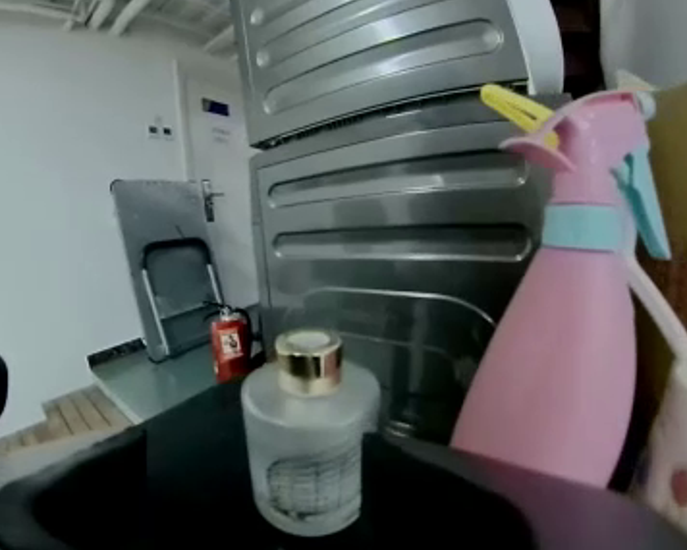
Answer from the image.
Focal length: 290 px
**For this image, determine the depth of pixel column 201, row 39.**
roughly 1.890 m

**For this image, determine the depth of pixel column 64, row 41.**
roughly 0.969 m

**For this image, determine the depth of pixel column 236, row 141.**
roughly 2.286 m

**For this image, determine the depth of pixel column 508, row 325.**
roughly 0.136 m

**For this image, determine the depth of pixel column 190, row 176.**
roughly 1.896 m

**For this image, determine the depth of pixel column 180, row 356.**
roughly 1.504 m

